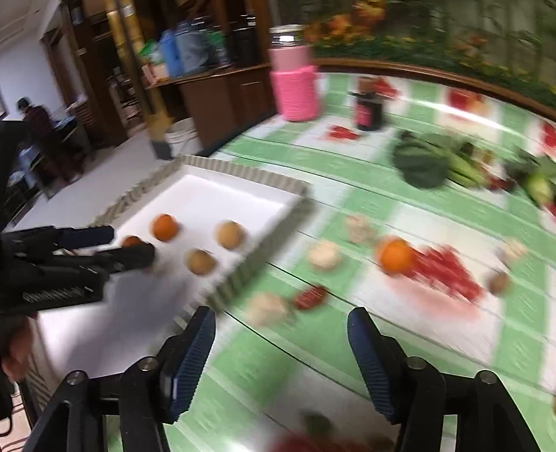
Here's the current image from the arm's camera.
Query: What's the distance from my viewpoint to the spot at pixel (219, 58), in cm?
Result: About 135.6 cm.
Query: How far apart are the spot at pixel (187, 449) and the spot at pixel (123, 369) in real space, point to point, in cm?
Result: About 9.0 cm.
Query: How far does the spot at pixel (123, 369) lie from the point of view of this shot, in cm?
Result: About 17.4 cm.
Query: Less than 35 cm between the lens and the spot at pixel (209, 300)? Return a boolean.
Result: True
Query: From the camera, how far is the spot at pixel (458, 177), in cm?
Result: About 27.2 cm.
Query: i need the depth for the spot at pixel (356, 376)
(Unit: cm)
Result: About 15.4 cm.
